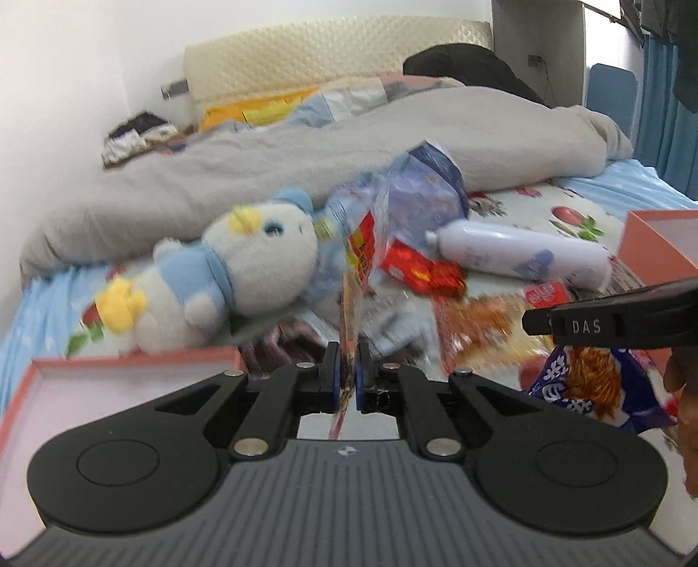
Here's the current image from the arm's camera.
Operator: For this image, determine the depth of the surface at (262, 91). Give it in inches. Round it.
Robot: Close to 60 inches.
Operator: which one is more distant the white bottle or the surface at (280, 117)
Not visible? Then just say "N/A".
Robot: The surface at (280, 117).
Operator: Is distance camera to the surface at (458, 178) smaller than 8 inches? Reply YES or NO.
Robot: NO
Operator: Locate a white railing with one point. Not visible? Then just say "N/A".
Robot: N/A
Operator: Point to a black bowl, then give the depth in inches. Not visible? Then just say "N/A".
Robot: N/A
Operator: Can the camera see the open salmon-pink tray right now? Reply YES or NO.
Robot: YES
